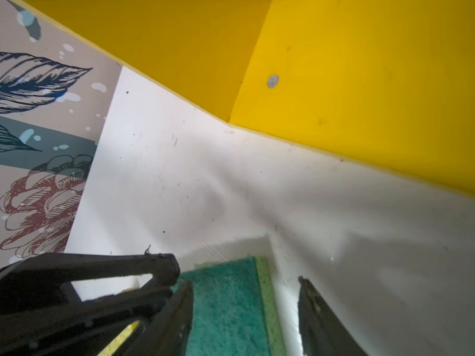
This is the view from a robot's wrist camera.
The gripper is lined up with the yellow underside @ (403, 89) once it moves 7.6 centimeters right and 7.9 centimeters up.
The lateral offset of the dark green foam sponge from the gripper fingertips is 0.8 centimeters left.
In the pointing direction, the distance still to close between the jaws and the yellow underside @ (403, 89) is 4.3 centimeters.
